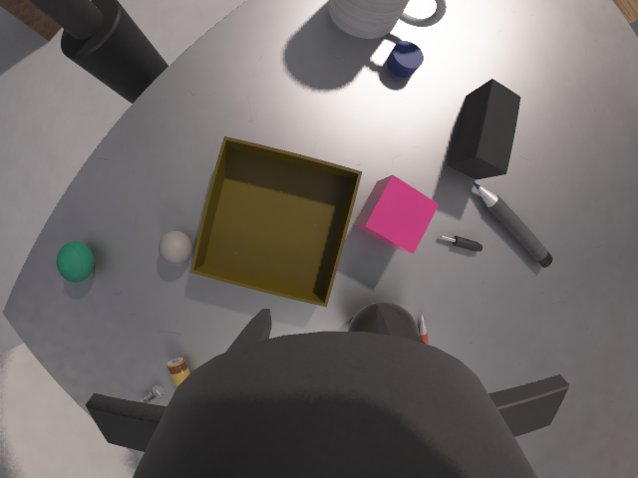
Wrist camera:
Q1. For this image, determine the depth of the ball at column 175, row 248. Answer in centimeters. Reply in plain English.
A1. The depth of the ball at column 175, row 248 is 26.0 cm.

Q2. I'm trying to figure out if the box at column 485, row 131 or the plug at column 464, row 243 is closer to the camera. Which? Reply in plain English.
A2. Of the box at column 485, row 131 and the plug at column 464, row 243, nearest the camera position is the box.

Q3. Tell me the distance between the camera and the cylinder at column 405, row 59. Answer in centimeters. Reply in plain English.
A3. From the lens, the cylinder at column 405, row 59 is about 27.4 cm away.

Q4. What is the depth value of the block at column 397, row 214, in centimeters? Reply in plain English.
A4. The camera sees the block at column 397, row 214 at a depth of 25.7 cm.

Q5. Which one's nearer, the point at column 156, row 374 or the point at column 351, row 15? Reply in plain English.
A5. In this photo, of the point at column 156, row 374 and the point at column 351, row 15, the one closer to the camera is the point at column 351, row 15.

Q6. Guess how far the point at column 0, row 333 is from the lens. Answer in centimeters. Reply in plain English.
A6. The point at column 0, row 333 has a depth from the camera of 87.7 cm.

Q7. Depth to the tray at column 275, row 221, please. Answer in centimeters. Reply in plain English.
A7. The tray at column 275, row 221 has a depth from the camera of 29.4 cm.

